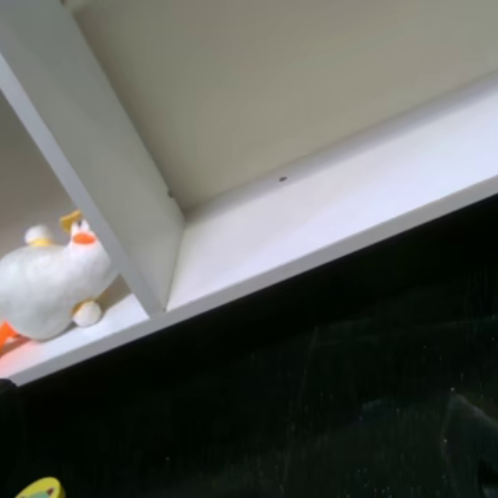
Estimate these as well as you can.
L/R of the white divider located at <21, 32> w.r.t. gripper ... Left
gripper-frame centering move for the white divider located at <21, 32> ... 0.150 metres left and 0.061 metres up
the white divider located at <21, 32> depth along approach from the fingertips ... 0.259 metres
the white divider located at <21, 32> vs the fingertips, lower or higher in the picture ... Higher
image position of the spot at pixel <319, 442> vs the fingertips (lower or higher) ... Lower
